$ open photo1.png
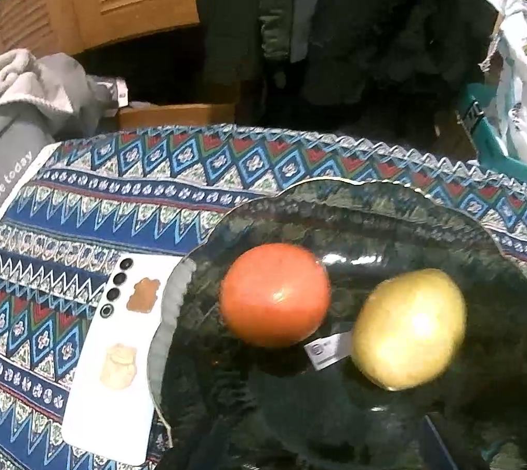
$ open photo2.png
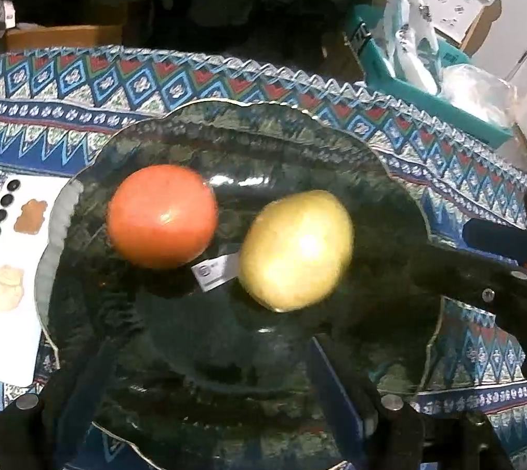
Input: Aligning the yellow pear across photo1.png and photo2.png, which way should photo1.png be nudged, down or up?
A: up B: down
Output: A
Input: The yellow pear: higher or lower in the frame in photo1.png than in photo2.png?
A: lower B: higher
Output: A
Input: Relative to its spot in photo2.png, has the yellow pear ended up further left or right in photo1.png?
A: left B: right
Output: B
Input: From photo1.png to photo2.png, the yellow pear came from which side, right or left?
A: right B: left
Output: A
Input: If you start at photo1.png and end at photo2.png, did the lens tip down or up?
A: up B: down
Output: B
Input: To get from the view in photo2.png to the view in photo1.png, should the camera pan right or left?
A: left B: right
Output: A
